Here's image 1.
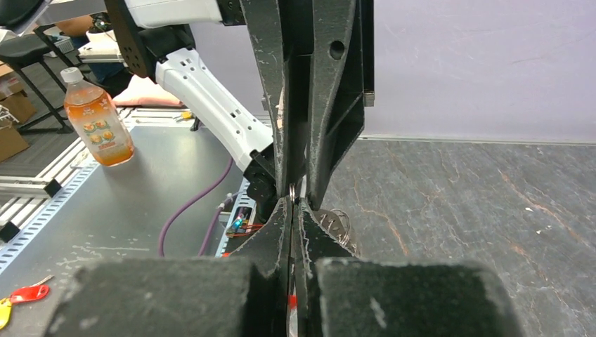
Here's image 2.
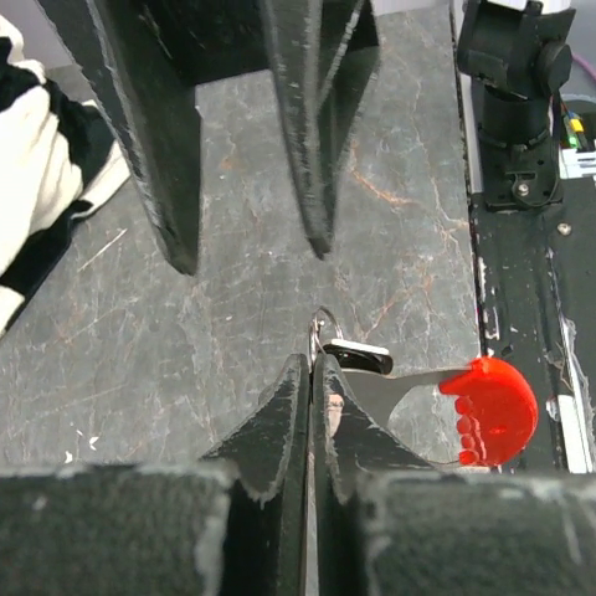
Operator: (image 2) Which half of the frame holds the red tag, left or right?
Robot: Right.
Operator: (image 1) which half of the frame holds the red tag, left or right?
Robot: Left.
